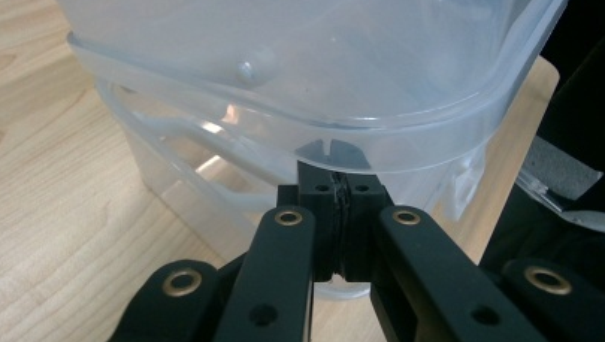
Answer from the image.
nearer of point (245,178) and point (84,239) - Point (84,239)
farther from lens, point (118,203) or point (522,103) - Point (522,103)
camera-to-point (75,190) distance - 23.4cm
